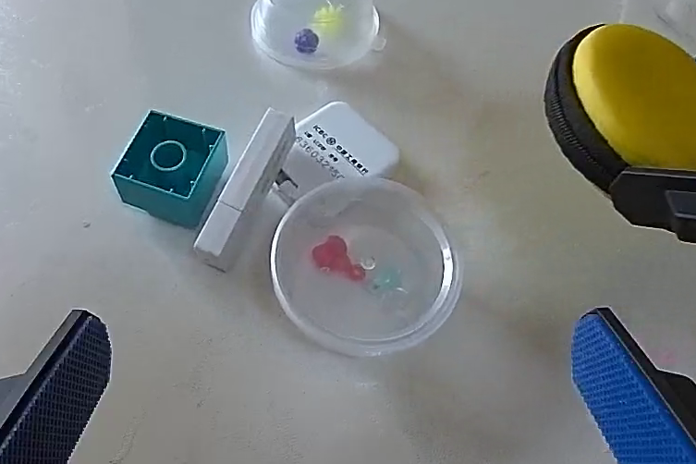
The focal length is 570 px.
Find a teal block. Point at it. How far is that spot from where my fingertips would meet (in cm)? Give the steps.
Where the fingertips would meet: pixel (342, 311), depth ≈ 13.1 cm
Teal block: pixel (169, 167), depth ≈ 20.1 cm
Forward = object depth − fingertip depth = 20.1 − 13.1 = 7.0 cm
Right of the fingertips ≈ -6.3 cm
Down from the fingertips ≈ -3.3 cm
Straight-line distance = √(forward² + right² + down²) = √(7.0² + (-6.3)² + (-3.3)²) = 10.0 cm
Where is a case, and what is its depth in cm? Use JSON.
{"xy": [654, 101], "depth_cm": 15.9}
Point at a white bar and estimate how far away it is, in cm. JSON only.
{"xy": [245, 189], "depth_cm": 18.7}
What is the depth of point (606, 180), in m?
0.155
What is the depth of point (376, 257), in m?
0.201
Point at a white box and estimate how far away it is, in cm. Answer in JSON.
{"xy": [345, 153], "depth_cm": 21.8}
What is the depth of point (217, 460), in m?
0.158
